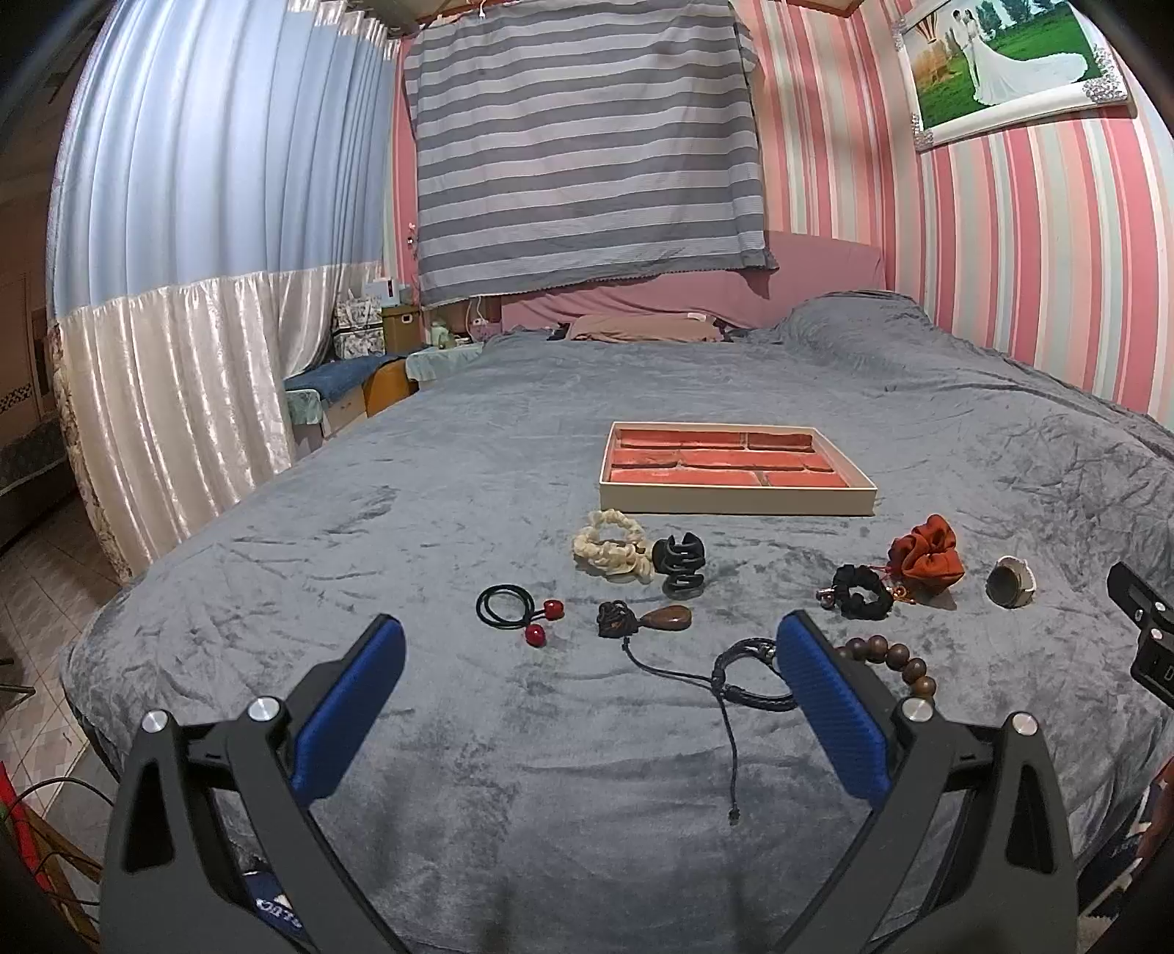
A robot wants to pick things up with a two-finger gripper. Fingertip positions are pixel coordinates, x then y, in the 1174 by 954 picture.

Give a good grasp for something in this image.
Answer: [[814, 582], [901, 611]]

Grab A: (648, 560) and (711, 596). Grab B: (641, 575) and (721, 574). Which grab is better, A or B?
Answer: B

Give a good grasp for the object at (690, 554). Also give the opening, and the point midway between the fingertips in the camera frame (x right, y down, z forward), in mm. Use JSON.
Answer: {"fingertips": [[650, 571], [715, 575]], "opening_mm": 55, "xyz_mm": [80, 78, 374]}

